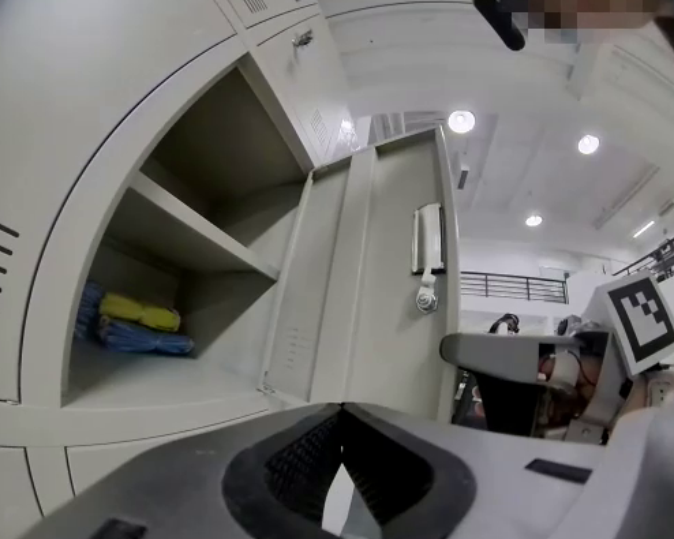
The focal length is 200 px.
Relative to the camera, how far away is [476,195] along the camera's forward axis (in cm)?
465.0

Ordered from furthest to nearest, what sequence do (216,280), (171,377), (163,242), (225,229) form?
(225,229) > (216,280) > (163,242) > (171,377)

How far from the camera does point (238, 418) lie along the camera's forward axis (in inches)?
8.55

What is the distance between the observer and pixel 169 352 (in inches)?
13.36

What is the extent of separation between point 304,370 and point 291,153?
0.390 metres

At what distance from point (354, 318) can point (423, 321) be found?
3.18 inches

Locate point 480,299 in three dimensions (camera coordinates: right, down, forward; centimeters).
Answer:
(423.8, 78.8, 525.6)

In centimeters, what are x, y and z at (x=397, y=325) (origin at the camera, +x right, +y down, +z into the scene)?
(6.7, 6.1, 21.5)

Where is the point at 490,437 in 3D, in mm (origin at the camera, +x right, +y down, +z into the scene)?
(55, 58, 48)

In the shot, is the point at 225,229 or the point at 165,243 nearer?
the point at 165,243

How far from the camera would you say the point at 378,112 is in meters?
1.339

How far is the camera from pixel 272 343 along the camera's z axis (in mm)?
294

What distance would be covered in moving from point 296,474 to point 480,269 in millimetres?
6905

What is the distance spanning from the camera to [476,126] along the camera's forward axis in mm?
3371

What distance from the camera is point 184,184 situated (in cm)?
49.7

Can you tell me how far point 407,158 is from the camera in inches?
11.91

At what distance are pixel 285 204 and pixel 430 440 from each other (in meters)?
0.480

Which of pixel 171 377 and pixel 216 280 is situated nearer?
pixel 171 377

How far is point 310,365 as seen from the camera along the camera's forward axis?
0.254m

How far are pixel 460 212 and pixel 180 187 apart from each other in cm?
636.1

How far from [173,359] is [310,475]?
425 mm

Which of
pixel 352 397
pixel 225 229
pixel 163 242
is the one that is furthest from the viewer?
pixel 225 229

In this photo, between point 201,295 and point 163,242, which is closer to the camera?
point 163,242
